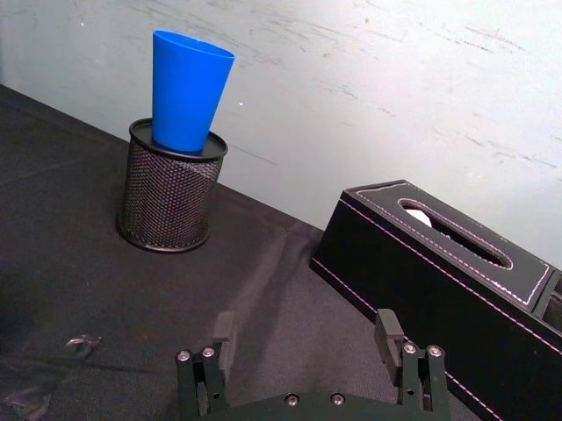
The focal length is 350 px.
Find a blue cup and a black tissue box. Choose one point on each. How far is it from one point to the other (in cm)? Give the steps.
Blue cup: pixel (191, 67), depth ≈ 24.5 cm
Black tissue box: pixel (467, 293), depth ≈ 25.4 cm
Offset across the image ≈ 25.9 cm
Depth offset = 25.4 - 24.5 = 0.9 cm
Distance = √(offset across the image² + depth offset²) = √(25.9² + 0.9²) = 25.9 cm
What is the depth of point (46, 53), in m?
0.798
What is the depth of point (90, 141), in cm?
44.7
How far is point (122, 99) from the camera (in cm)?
77.2
